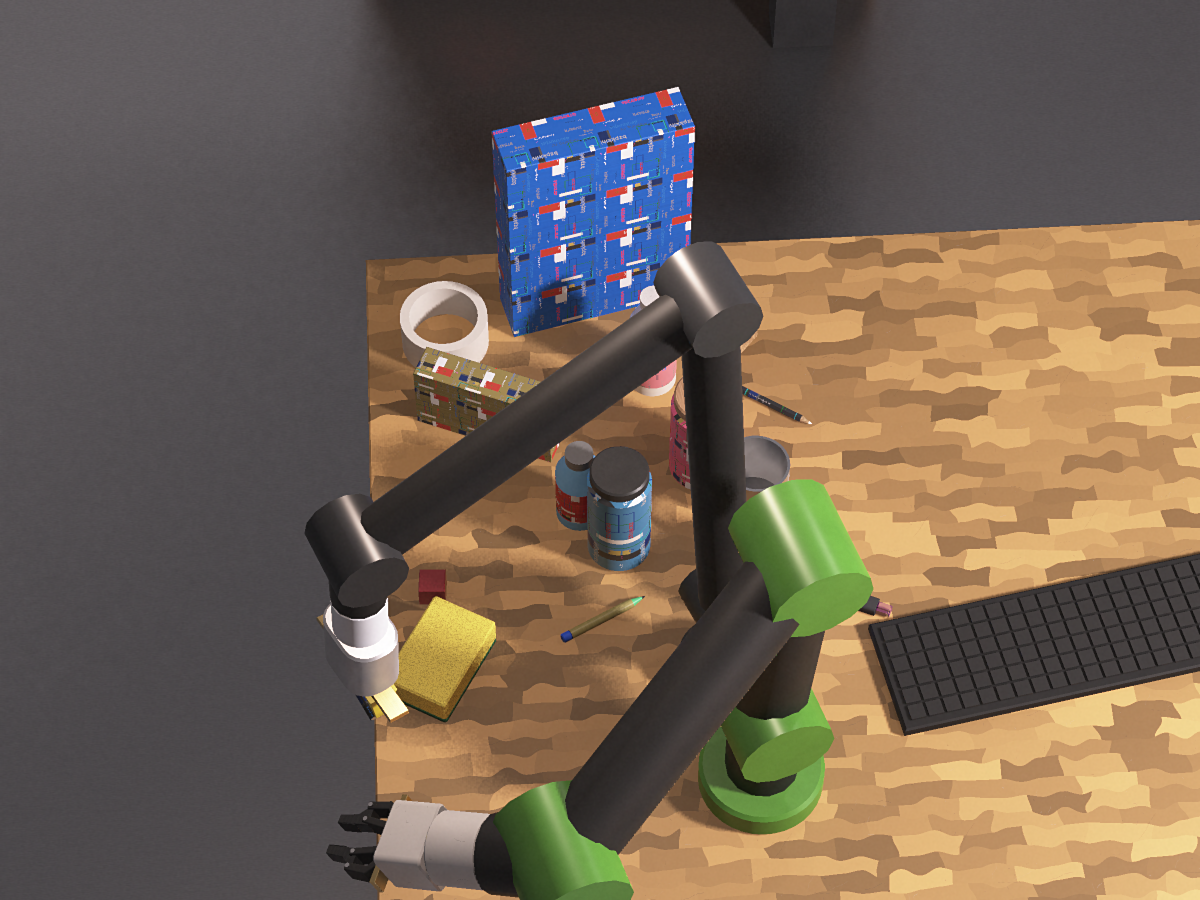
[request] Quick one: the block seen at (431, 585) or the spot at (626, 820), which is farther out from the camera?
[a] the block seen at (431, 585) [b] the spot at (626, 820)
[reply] a
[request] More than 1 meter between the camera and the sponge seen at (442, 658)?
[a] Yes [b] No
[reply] a
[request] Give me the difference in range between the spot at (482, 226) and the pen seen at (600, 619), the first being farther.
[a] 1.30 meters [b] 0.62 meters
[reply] a
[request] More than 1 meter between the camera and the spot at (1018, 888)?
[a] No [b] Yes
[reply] b
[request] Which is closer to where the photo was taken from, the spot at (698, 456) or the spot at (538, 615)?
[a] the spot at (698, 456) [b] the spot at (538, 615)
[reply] a
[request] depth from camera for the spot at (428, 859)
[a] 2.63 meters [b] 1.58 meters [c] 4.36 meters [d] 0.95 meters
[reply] a
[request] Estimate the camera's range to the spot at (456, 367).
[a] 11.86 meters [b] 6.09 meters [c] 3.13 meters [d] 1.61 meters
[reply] c
